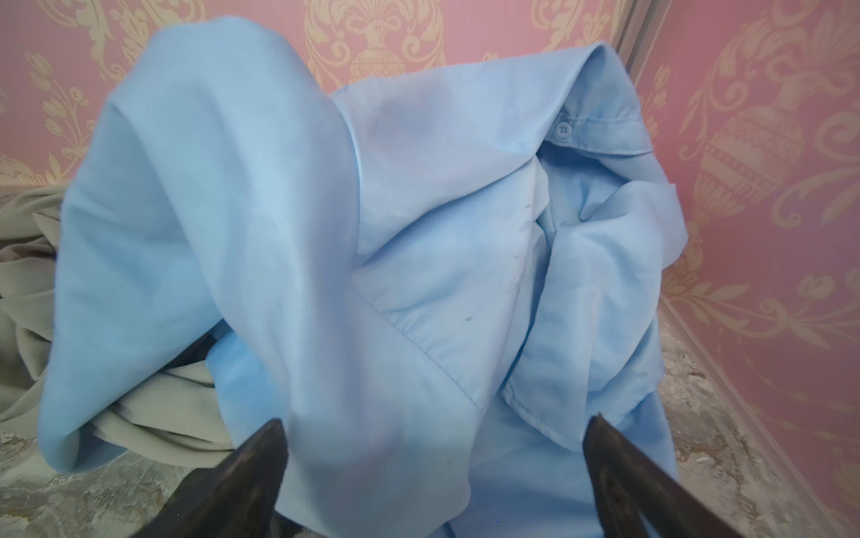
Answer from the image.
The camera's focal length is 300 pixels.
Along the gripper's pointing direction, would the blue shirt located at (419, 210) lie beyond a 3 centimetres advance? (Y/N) Y.
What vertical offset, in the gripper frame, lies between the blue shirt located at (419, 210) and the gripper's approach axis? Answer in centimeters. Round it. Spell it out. Up by five centimetres.
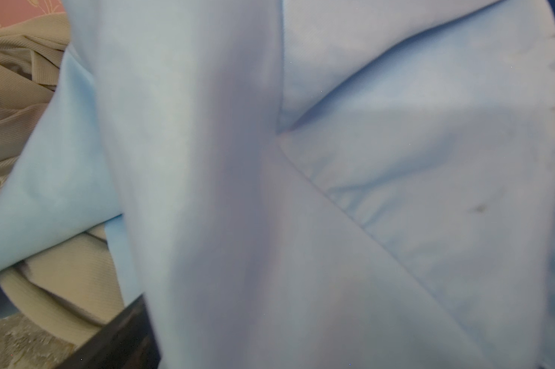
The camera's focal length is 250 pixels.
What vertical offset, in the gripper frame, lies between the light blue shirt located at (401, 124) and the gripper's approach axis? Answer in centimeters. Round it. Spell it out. Up by six centimetres.
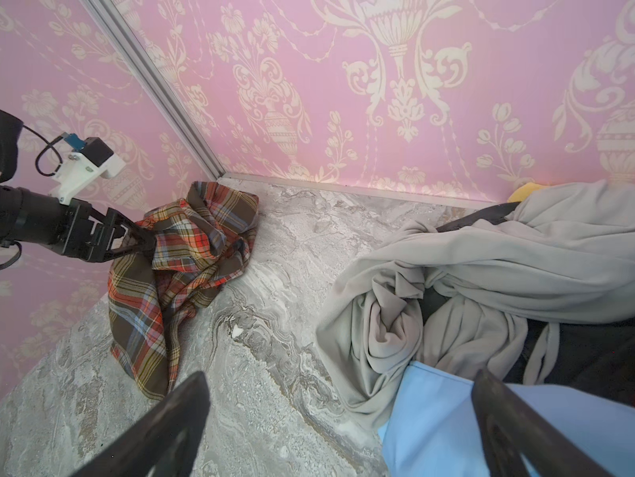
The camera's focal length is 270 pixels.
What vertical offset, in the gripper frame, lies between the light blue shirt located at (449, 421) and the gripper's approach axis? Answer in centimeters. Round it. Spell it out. Down by eleven centimetres.
